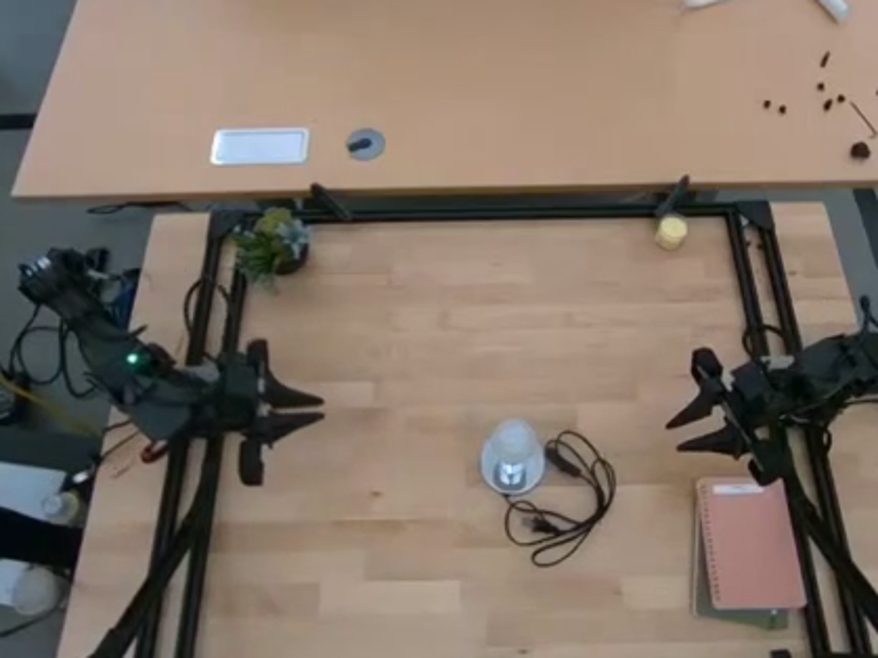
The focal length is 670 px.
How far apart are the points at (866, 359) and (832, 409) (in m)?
0.095
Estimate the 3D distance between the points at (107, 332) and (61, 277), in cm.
10.8
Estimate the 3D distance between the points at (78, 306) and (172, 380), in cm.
14.9
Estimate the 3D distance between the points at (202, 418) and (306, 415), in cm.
12.4
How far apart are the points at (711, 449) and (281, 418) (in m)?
0.547
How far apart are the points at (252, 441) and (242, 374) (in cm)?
8.2
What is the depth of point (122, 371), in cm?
79.9
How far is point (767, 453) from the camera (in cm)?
79.3
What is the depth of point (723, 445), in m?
0.852
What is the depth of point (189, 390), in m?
0.826
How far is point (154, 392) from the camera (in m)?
0.739
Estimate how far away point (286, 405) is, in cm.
88.6
